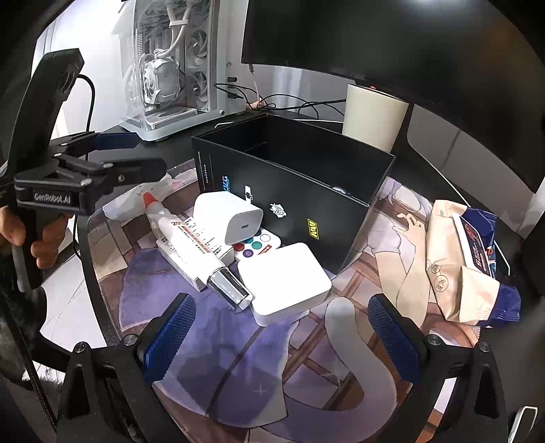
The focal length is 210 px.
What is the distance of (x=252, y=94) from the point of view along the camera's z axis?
17.75 inches

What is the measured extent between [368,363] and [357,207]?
0.108 metres

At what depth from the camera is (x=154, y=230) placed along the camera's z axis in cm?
17.2

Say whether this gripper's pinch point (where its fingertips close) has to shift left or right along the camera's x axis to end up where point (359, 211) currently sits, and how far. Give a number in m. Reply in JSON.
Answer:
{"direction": "right", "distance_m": 0.046}

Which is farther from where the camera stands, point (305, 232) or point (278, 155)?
point (278, 155)

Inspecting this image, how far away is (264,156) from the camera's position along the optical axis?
11.06 inches

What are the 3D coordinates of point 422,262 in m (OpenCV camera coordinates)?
(0.149, 0.027, 0.184)

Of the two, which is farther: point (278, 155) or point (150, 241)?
point (278, 155)

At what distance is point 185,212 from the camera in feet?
0.680

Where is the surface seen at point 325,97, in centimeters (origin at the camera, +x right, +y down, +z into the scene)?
(12.3, -39.6, 48.8)

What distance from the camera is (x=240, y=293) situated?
0.381 ft

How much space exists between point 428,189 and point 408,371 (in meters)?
0.344

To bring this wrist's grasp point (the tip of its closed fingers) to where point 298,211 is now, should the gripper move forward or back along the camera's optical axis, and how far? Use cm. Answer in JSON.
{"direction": "forward", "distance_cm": 2.3}

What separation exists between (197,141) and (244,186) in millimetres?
70

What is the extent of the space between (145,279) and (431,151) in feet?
1.806

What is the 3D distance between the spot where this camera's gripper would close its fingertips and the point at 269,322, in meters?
0.023

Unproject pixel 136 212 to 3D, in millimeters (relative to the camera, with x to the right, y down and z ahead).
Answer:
(-173, -30, 204)

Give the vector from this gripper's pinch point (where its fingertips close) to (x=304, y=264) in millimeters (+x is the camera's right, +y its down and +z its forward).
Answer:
(14, -17, 16)

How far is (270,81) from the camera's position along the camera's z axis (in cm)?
56.4

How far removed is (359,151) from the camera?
0.203 m

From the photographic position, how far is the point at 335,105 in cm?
46.3

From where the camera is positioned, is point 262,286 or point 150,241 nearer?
point 262,286

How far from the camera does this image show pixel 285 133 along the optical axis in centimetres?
24.5

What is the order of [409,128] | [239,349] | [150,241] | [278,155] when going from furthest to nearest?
1. [409,128]
2. [278,155]
3. [150,241]
4. [239,349]

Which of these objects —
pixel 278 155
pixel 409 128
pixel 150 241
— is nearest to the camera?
pixel 150 241

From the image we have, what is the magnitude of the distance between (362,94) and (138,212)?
298 millimetres

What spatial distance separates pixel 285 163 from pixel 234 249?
0.518 ft
